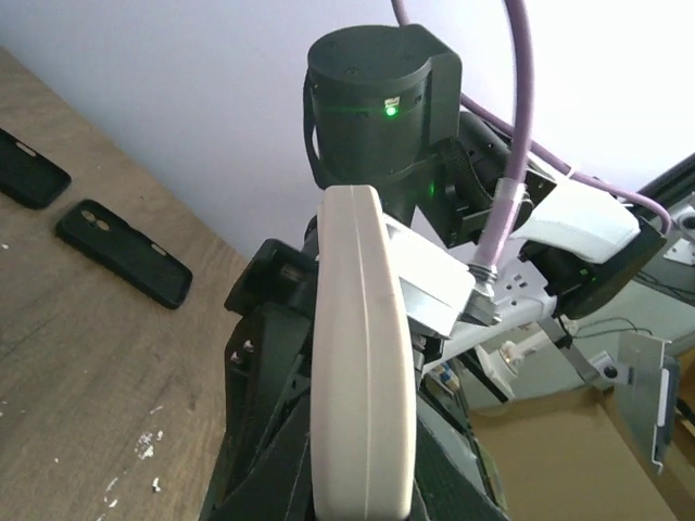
Q1. Say the depth of the spot at (655, 67).
A: 62.7 cm
B: 119.4 cm
A1. A

Q2. How far away does the spot at (300, 175) sit from the point where this was shot?
A: 40.9 cm
B: 70.1 cm
A2. B

Q3. How far away does the spot at (411, 300) sit from the point where this was shot?
A: 7.1 cm
B: 13.4 cm
C: 3.7 cm
D: 2.0 cm
A3. B

Q4. Which is at less depth: the spot at (439, 423) or the spot at (287, 64)?
A: the spot at (287, 64)
B: the spot at (439, 423)
A4. A

Q5. Is it the spot at (373, 296) or the spot at (206, 270) that's closer to the camera?
A: the spot at (206, 270)
B: the spot at (373, 296)
A5. B

